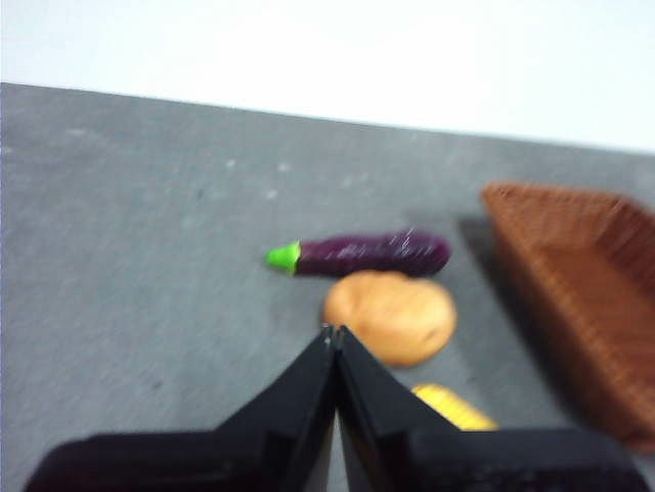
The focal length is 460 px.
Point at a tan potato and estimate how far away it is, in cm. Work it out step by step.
Pixel: (403, 317)
Edge pixels: (344, 277), (443, 345)
Apparent size = √((443 − 344)² + (345 − 277)²) = 120 px
Physical size ≈ 8.3 cm
Distance = focal length × physical size ÷ apparent size = 460 × 8.3 ÷ 120 = 31.8 cm
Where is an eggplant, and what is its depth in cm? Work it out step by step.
Pixel: (412, 251)
Edge pixels: (268, 252), (448, 252)
Apparent size = 448 − 268 = 180 px
Physical size ≈ 16.4 cm
Distance = focal length × physical size ÷ apparent size = 460 × 16.4 ÷ 180 = 41.9 cm
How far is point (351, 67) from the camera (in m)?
0.707
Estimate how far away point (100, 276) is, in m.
0.367
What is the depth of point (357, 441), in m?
0.090
